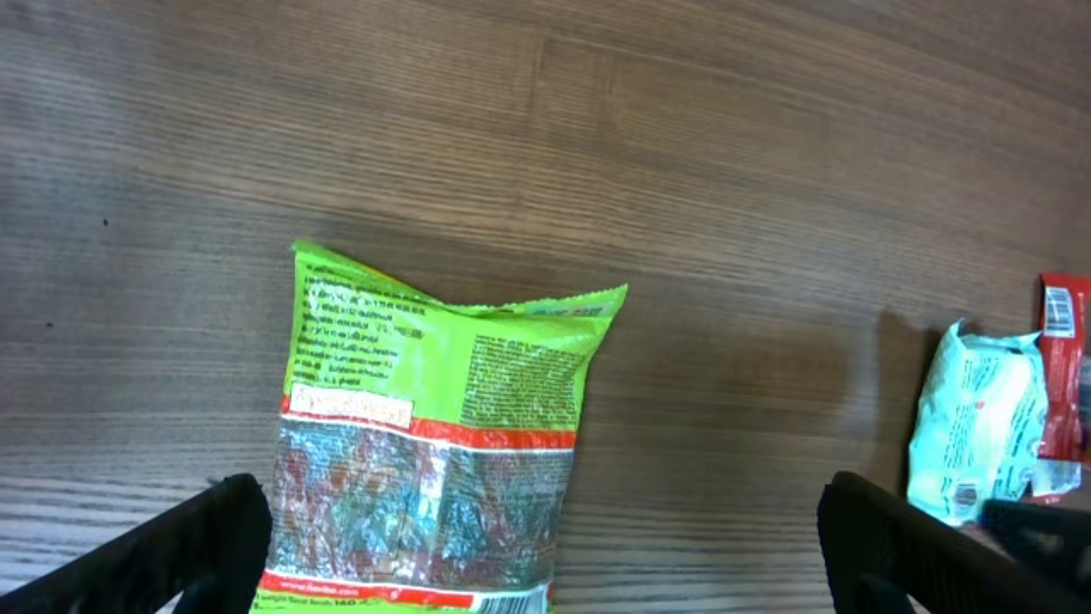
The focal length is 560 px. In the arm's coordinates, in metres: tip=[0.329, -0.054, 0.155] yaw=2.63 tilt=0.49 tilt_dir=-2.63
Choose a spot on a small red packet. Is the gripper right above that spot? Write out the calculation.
Small red packet: at (1066, 340)
Going straight down, the gripper lands at: (453, 377)
Offset right in the picture ≈ 0.404 m
Offset up in the picture ≈ 0.006 m
Picture right, in the arm's axes = (cos(yaw), sin(yaw)) = (cos(2.63), sin(2.63)) = (-0.872, 0.490)
Picture up, in the arm's axes = (-sin(yaw), cos(yaw)) = (-0.490, -0.872)
Move = offset right × picture right + offset up × picture up = 0.404 × (-0.872, 0.490) + 0.006 × (-0.490, -0.872) = (-0.355, 0.193) m
Goal = tip + move = (0.329, -0.054) + (-0.355, 0.193) = (-0.026, 0.139) m
Distance to move = √((-0.355)² + 0.193²) = 0.404 m
Lined up (within 0.02 m)? 0.404 ≥ 0.02, so no
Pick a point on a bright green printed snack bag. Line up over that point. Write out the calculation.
Bright green printed snack bag: at (444, 444)
Going straight down, the gripper lands at: (453, 377)
Offset right in the picture ≈ -0.004 m
Offset up in the picture ≈ -0.028 m
Picture right, in the arm's axes = (cos(yaw), sin(yaw)) = (cos(2.63), sin(2.63)) = (-0.872, 0.490)
Picture up, in the arm's axes = (-sin(yaw), cos(yaw)) = (-0.490, -0.872)
Move = offset right × picture right + offset up × picture up = -0.004 × (-0.872, 0.490) + (-0.028) × (-0.490, -0.872) = (0.017, 0.022) m
Goal = tip + move = (0.329, -0.054) + (0.017, 0.022) = (0.346, -0.032) m
Distance to move = √(0.017² + 0.022²) = 0.028 m
Lined up already (within 0.02 m)? 0.028 ≥ 0.02, so no
